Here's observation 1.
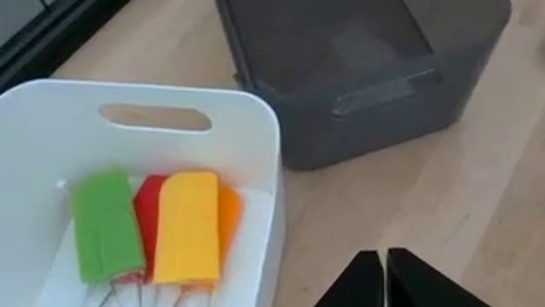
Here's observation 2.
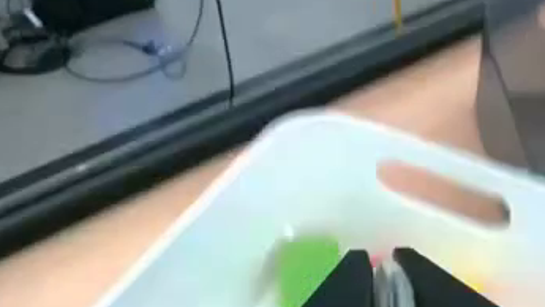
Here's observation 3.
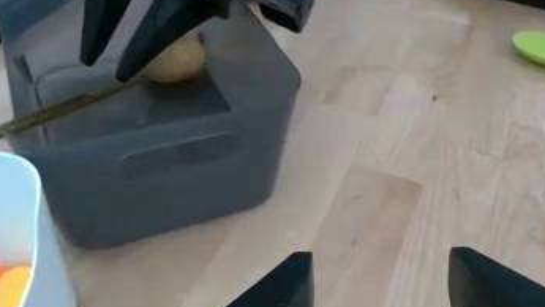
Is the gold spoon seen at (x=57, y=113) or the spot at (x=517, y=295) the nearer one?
The spot at (x=517, y=295).

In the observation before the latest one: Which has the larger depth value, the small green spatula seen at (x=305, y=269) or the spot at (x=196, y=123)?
The spot at (x=196, y=123).

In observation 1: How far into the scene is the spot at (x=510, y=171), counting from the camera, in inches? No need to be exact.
11 inches.

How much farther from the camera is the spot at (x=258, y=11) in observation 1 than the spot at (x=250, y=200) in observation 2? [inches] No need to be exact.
6 inches.

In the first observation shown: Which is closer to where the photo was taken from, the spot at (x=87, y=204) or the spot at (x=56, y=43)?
The spot at (x=87, y=204).

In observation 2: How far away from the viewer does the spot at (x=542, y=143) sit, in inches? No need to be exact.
12 inches.

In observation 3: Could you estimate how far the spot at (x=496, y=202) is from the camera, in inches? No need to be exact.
12 inches.

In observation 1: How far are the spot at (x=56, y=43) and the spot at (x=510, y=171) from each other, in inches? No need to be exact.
12 inches.

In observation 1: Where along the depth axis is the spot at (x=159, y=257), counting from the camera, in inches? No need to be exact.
10 inches.

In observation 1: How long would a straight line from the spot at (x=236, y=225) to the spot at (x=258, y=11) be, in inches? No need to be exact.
6 inches.

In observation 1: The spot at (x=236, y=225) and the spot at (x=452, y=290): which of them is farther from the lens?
The spot at (x=236, y=225).

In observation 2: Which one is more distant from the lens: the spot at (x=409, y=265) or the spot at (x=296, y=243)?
The spot at (x=296, y=243).

